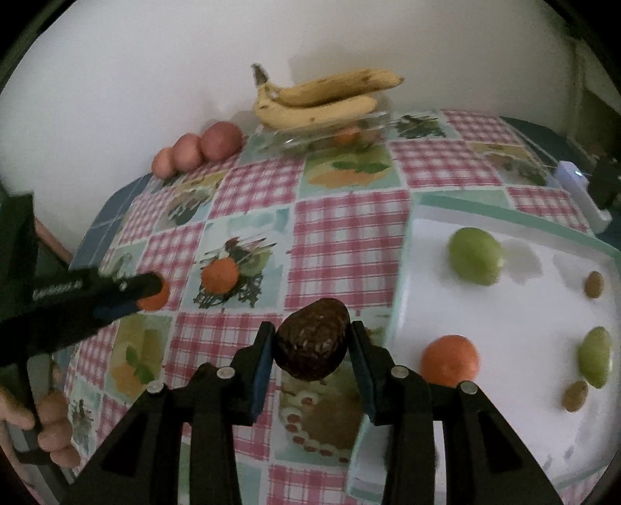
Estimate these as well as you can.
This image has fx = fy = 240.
The true width of the dark wrinkled fruit is 0.04m.
The actual distance between the tray near x=505, y=218 and the dark wrinkled fruit near x=313, y=344 is close to 0.20m.
The tray has a depth from the camera of 0.16m.
